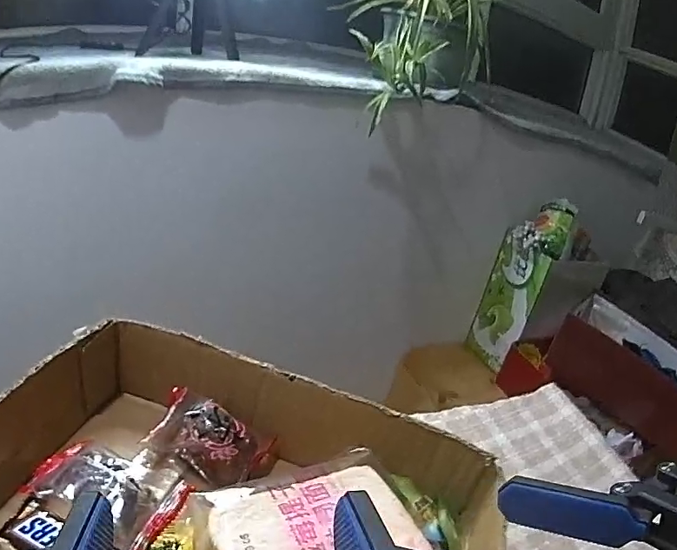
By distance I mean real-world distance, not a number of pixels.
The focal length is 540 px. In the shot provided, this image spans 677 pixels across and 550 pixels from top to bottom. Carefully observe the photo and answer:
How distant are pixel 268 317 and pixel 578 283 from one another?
55.0 cm

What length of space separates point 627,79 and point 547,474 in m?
2.077

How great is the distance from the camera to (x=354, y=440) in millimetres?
304

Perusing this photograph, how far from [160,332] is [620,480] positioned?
0.381m

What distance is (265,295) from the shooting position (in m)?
0.739

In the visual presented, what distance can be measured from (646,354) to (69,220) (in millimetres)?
923

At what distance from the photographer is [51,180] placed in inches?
21.05

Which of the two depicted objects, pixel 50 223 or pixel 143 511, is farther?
pixel 50 223

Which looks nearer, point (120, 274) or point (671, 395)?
point (120, 274)

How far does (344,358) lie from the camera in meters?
0.870

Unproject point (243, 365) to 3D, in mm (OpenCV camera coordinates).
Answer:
(-56, 53, 308)

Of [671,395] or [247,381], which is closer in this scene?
[247,381]

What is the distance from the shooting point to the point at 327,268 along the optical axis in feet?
2.527

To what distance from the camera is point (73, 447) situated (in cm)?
27.8

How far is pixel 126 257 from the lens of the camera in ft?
2.033

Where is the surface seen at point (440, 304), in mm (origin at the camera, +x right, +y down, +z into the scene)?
(178, 47, 922)

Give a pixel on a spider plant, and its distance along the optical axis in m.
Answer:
(424,22), 0.632 m

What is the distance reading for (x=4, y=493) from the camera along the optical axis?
0.754 feet
